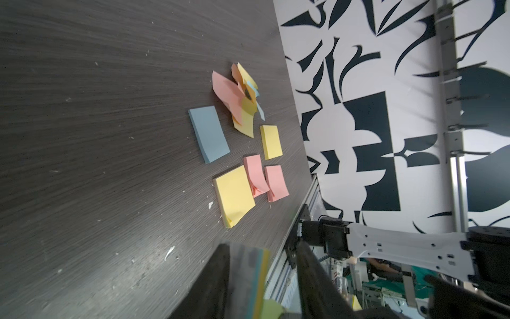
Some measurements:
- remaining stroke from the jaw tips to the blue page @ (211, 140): 190 millimetres.
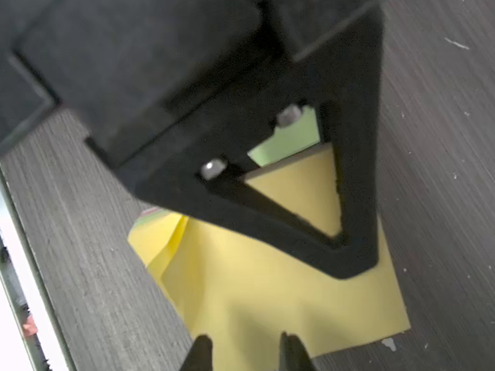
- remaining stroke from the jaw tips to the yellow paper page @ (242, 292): 19 millimetres.
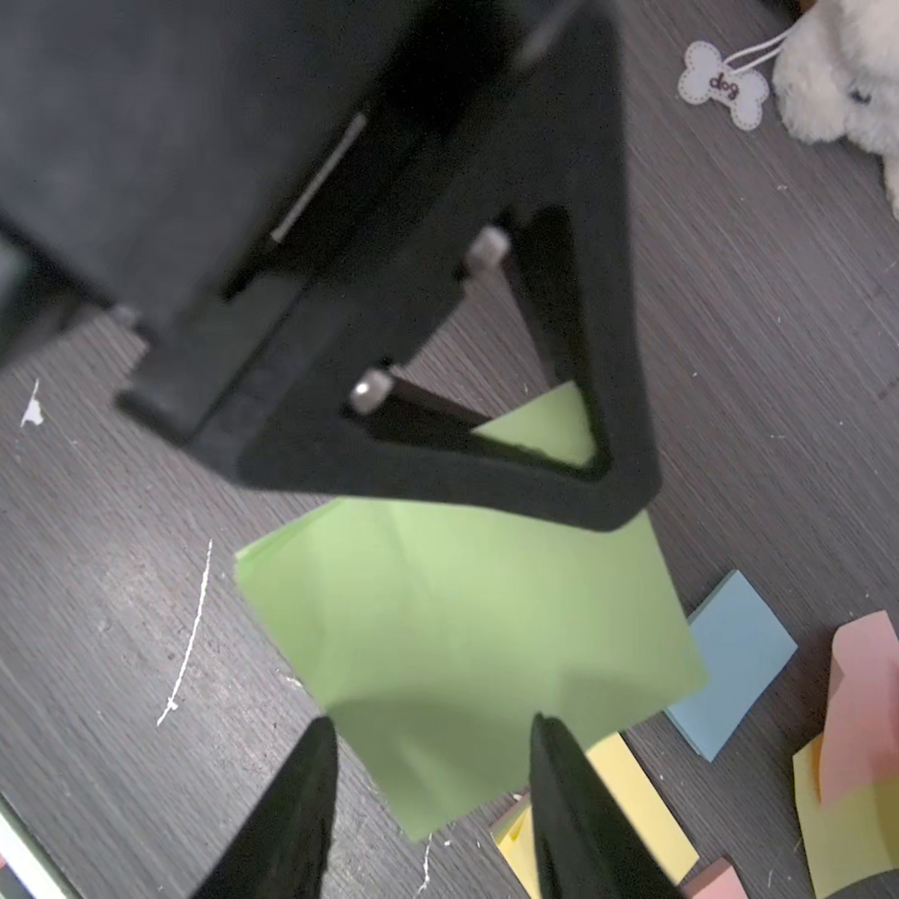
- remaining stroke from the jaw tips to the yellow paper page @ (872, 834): 91 millimetres.
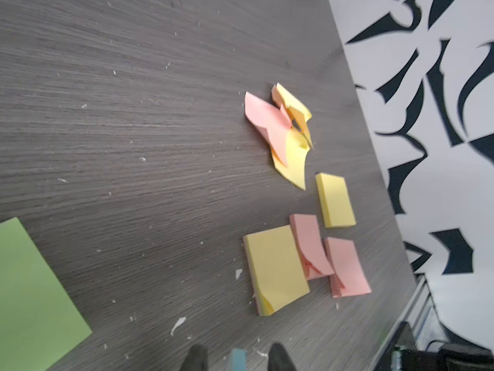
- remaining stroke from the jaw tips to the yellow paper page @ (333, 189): 322 millimetres.
